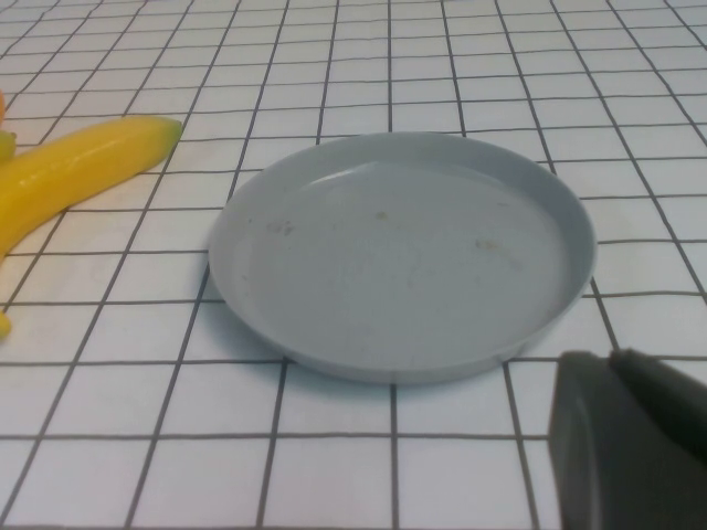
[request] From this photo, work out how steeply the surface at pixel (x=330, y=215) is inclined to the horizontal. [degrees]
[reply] 1
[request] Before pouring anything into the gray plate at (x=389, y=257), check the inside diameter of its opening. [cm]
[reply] 18.2
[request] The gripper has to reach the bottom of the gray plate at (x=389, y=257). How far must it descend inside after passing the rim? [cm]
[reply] 1.6
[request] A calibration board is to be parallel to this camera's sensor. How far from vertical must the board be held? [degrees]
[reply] 40
